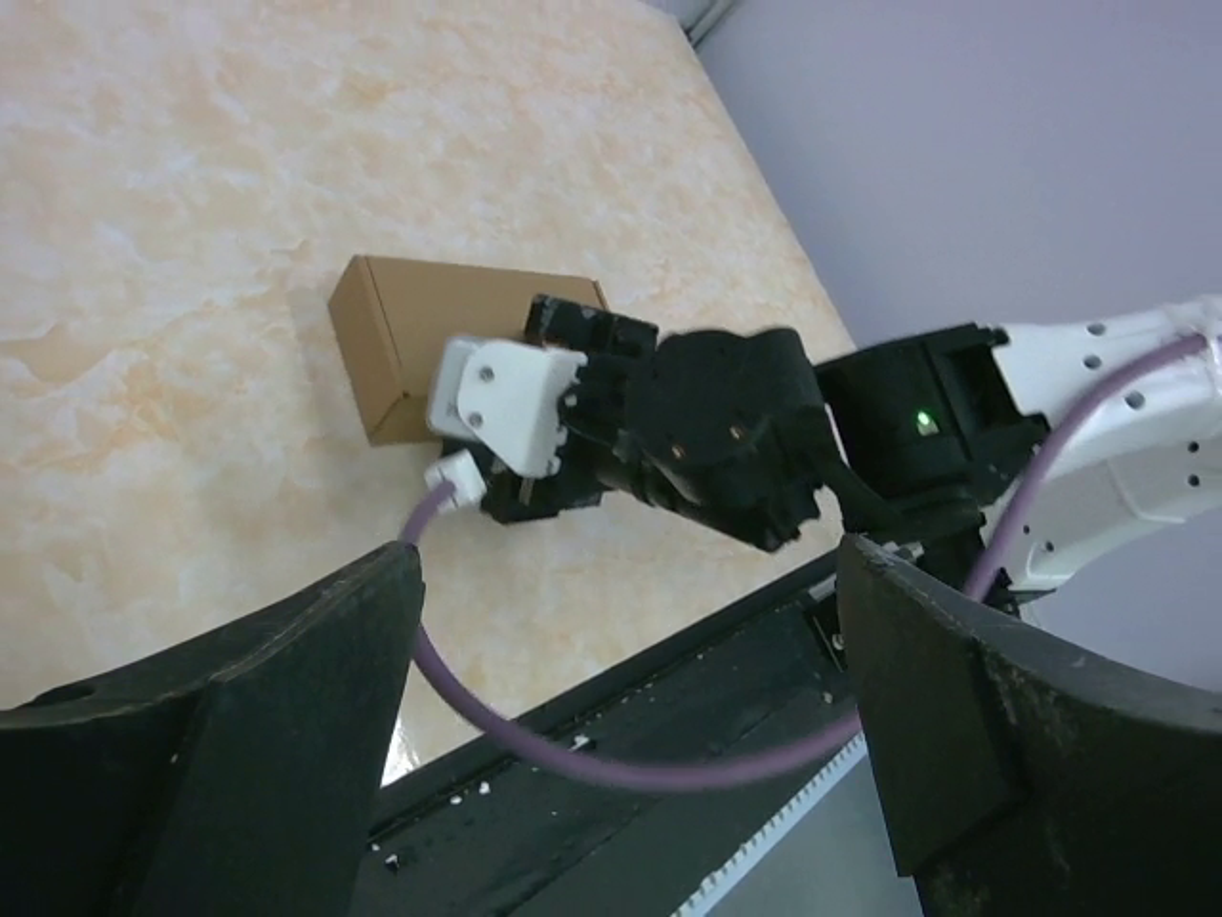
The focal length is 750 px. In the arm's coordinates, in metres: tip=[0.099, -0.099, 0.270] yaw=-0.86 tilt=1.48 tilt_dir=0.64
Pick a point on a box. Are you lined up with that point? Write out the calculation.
Box: pixel (396, 306)
Going straight down, the gripper lands at: (264, 766)
Error right in the image ≈ -0.005 m (as if seen from straight overhead; perspective puts the point's pixel right of the landing spot)
Error up in the image ≈ 0.233 m
Image right, in the arm's axes = (cos(yaw), sin(yaw)) = (cos(-0.86), sin(-0.86)) = (0.652, -0.758)
Image up, in the arm's axes = (-sin(yaw), cos(yaw)) = (0.758, 0.652)
Move = error right × image right + error up × image up = -0.005 × (0.652, -0.758) + 0.233 × (0.758, 0.652) = (0.173, 0.156) m
New position = tip + move = (0.099, -0.099) + (0.173, 0.156) = (0.272, 0.057) m
Distance to move = √(0.173² + 0.156²) = 0.233 m
Lined up (within 0.02 m)? 0.233 ≥ 0.02, so no
